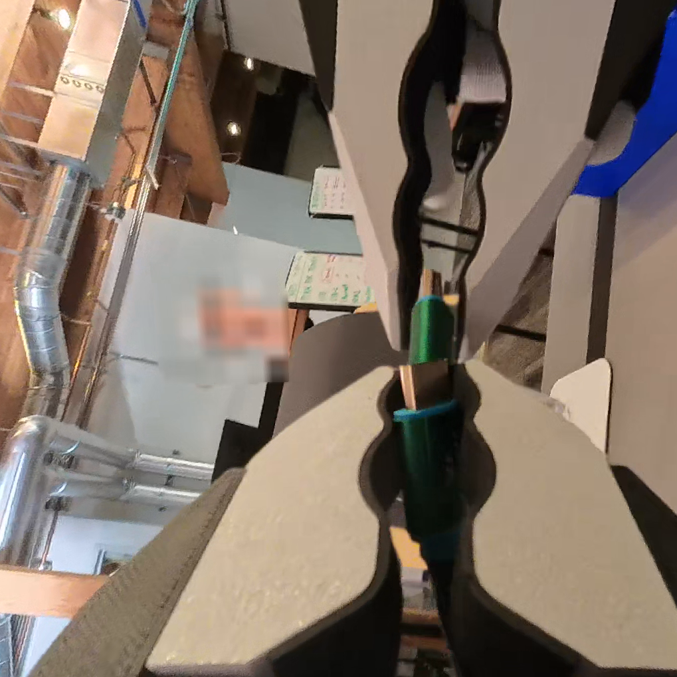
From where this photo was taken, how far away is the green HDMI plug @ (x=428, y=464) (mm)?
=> around 105 millimeters
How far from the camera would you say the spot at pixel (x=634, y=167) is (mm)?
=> around 646 millimeters
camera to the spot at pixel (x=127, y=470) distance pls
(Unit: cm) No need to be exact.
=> around 455 centimeters
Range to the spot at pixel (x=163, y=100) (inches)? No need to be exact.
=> around 211 inches
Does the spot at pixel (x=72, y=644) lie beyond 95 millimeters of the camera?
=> no
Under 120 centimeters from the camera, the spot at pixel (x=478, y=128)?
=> no
